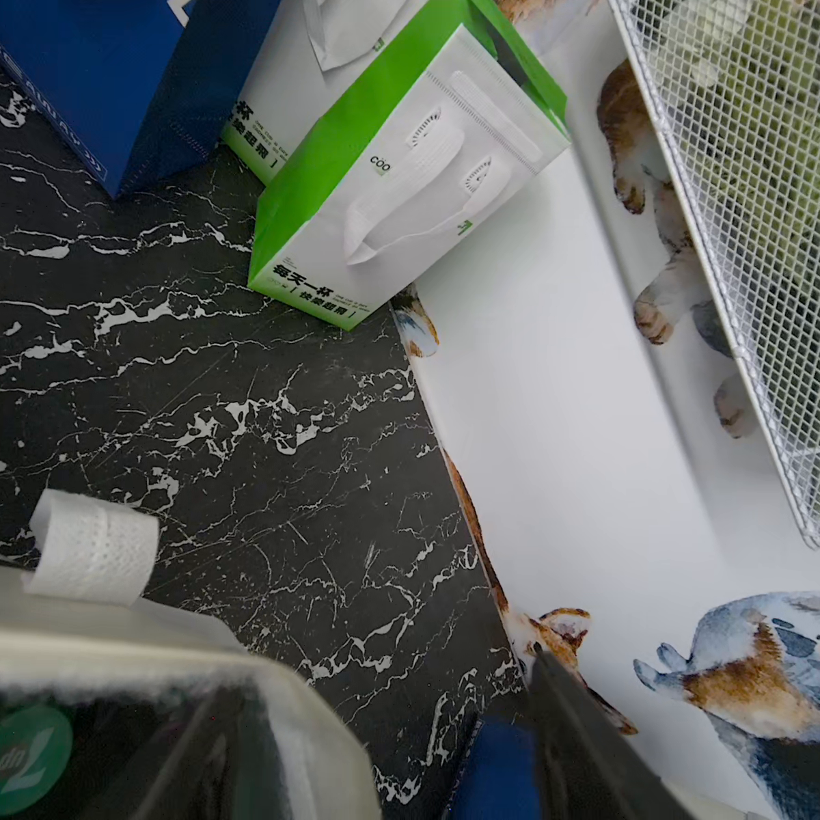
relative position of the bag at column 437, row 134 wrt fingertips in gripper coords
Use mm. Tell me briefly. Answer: 28 mm to the right, 107 mm up and 271 mm forward in the hand's frame.
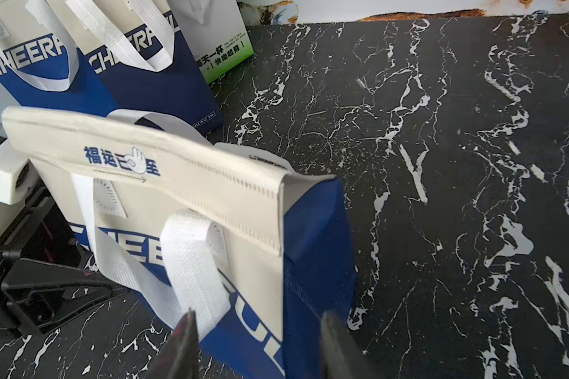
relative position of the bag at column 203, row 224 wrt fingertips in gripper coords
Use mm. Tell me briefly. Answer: 25 mm to the left, 3 mm up and 41 mm forward in the hand's frame.
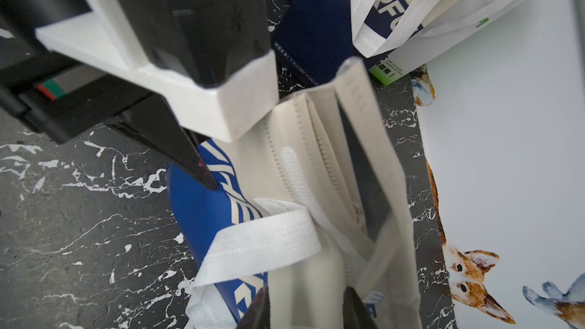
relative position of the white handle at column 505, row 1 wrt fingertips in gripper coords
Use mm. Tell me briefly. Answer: 238 mm to the right, 142 mm up and 268 mm forward in the hand's frame.
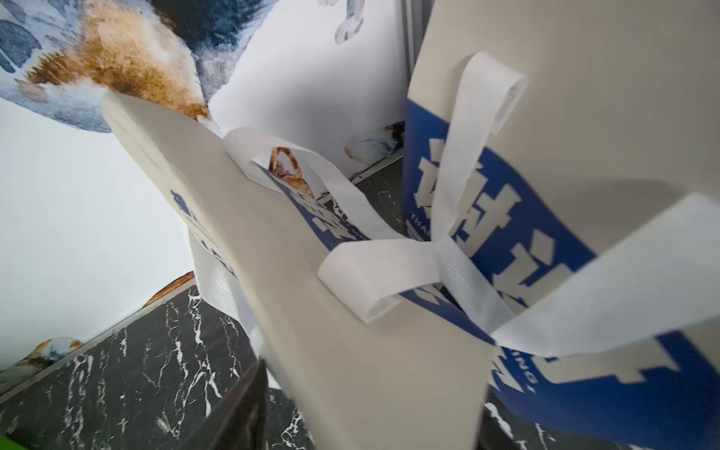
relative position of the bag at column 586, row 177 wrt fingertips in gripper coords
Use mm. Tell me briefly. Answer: 91 mm to the right, 61 mm up and 34 mm forward in the hand's frame.
